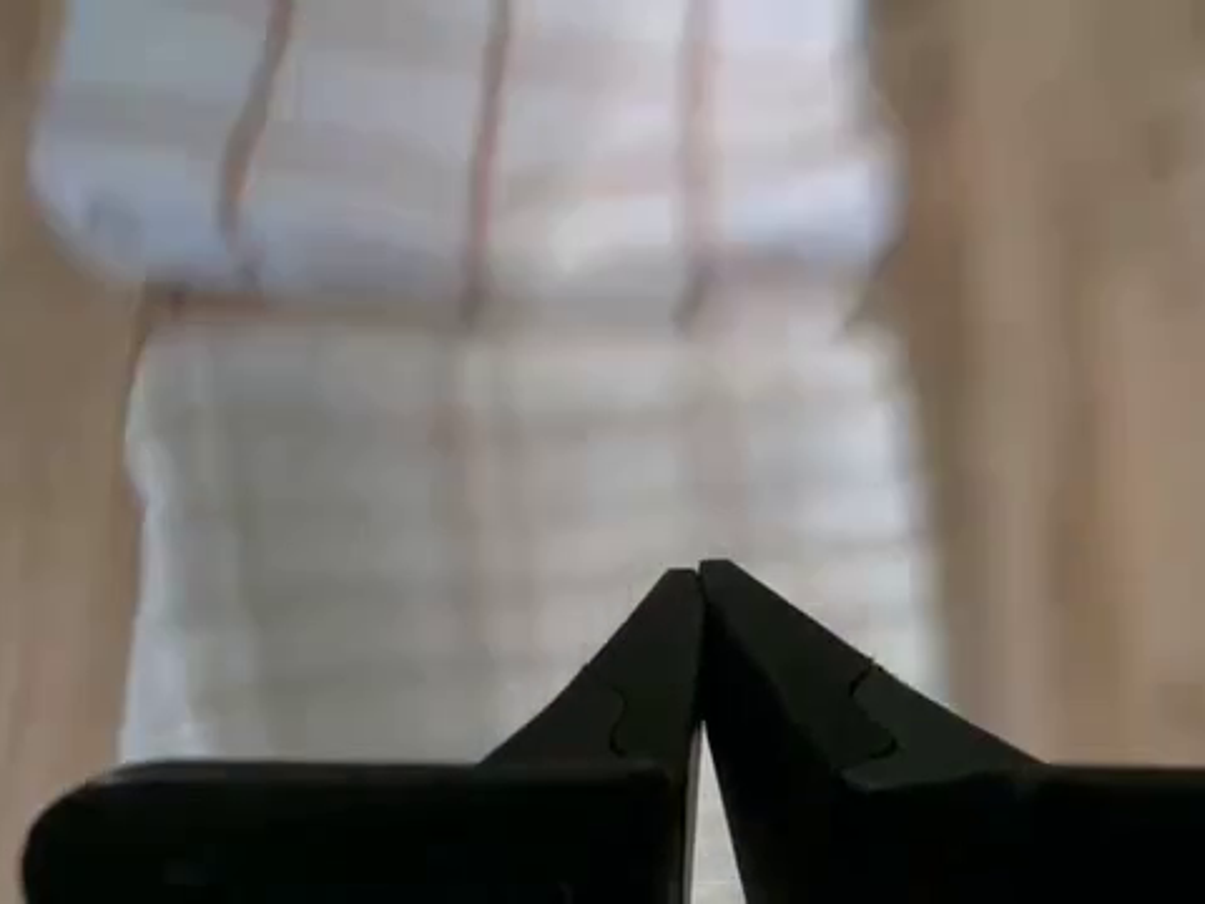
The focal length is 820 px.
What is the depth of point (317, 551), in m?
0.23
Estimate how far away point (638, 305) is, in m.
0.26
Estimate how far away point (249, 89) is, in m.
0.26
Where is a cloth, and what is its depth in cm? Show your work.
Location: (508, 161)
Opposite edges: (33, 165), (894, 165)
Span in the image = 894 - 33 = 861 px
Real span ~ 27.6 cm
Depth = focal length * real span / span in the image = 820 * 27.6 / 861 = 26.3 cm
